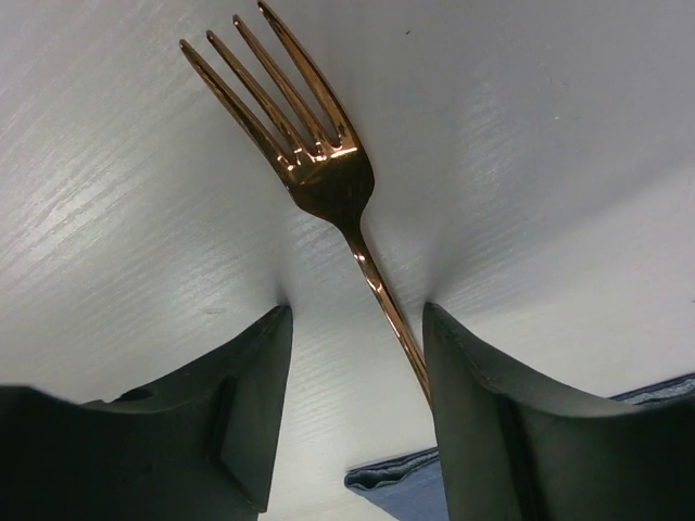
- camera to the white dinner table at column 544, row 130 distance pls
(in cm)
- 10 centimeters
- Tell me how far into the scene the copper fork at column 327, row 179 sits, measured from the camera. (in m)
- 0.11 meters
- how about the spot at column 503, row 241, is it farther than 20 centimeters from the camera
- nope
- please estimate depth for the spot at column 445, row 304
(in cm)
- 14 centimeters
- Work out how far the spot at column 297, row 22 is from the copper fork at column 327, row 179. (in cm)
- 4 centimeters
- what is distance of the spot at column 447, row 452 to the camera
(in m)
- 0.10 meters
